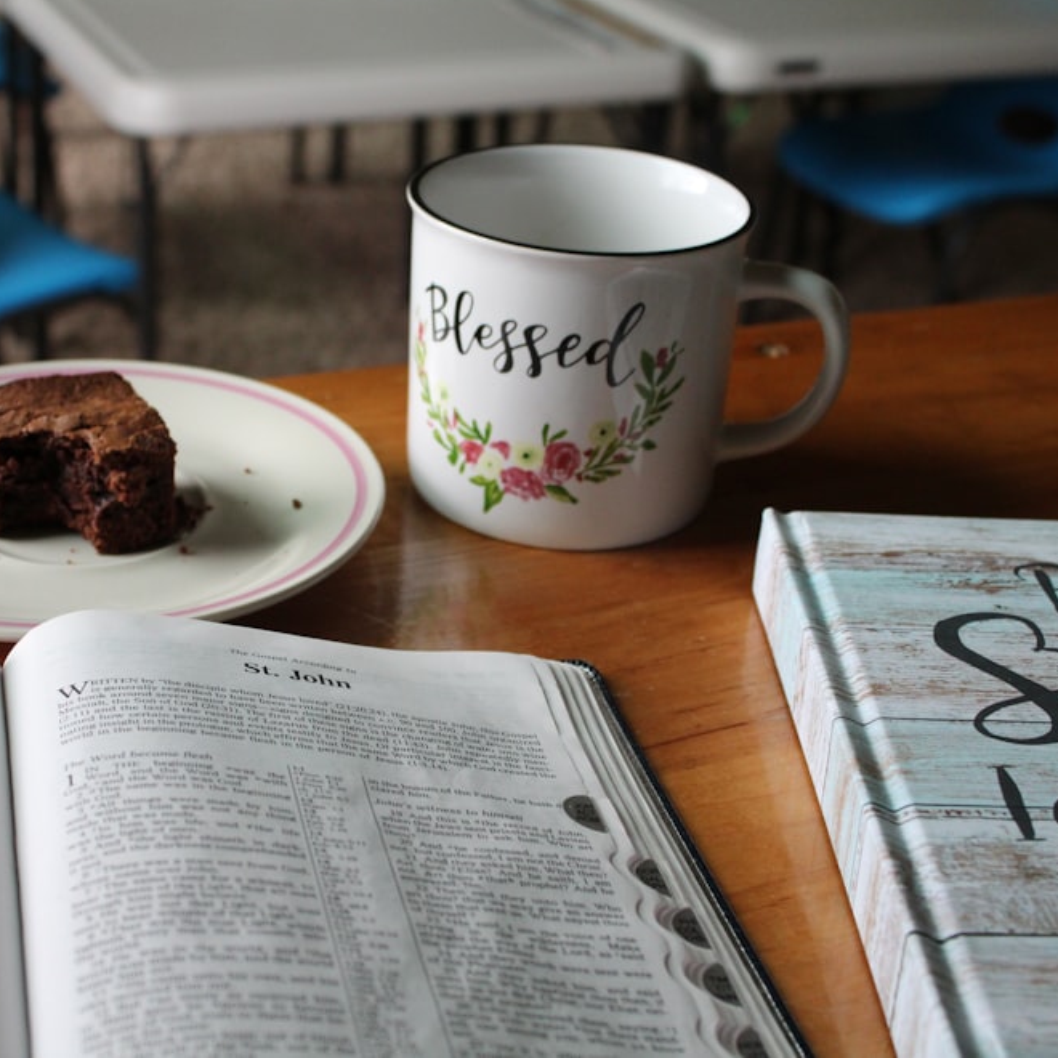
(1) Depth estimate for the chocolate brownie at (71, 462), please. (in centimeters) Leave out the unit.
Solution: 57.6
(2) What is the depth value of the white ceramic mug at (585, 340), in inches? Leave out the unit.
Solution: 21.9
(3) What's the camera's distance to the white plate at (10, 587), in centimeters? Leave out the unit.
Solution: 56.1
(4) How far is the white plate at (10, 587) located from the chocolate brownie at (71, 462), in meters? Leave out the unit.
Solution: 0.037
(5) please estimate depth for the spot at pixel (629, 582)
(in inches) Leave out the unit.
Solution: 23.1
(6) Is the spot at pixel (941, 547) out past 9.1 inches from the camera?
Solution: Yes
